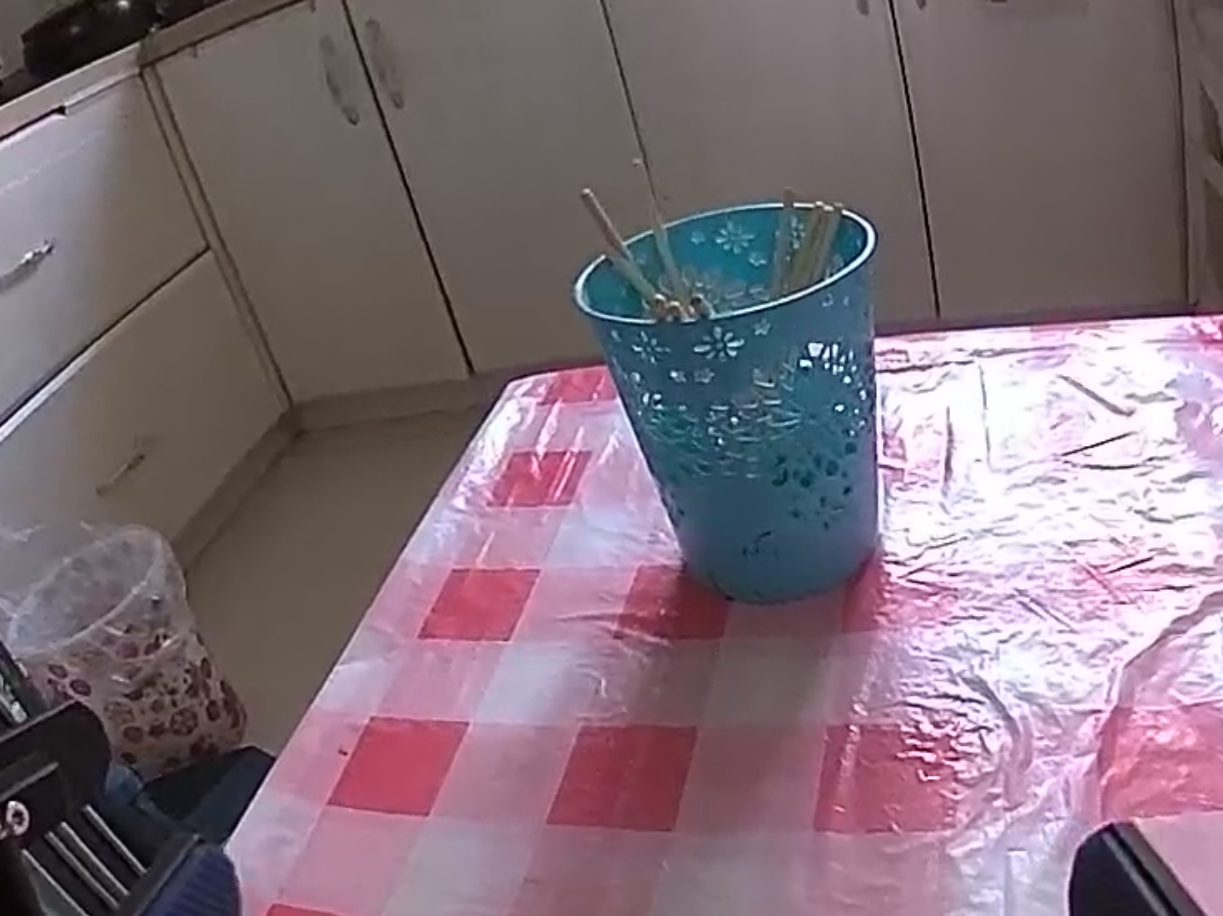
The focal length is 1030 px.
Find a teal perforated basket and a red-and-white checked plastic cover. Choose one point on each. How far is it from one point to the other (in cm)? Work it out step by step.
Teal perforated basket: at (753, 410), depth ≈ 42.2 cm
Red-and-white checked plastic cover: at (925, 760), depth ≈ 39.5 cm
Gap in the image plane ≈ 15.7 cm
Depth gap = 42.2 − 39.5 = 2.7 cm
Straight-line distance = √(gap in the image plane² + depth gap²) = √(15.7² + 2.7²) = 15.9 cm
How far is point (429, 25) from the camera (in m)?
1.272
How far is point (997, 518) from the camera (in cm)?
50.2
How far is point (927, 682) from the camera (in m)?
0.428
